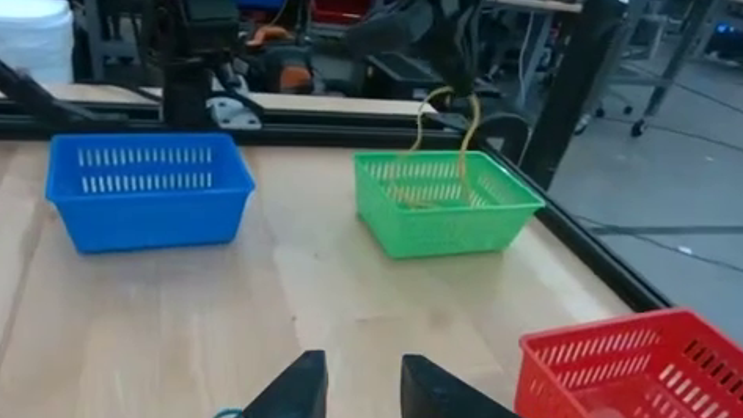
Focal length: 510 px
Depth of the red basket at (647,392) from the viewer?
14 in
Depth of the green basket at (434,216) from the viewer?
17 in
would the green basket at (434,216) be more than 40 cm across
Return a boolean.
false
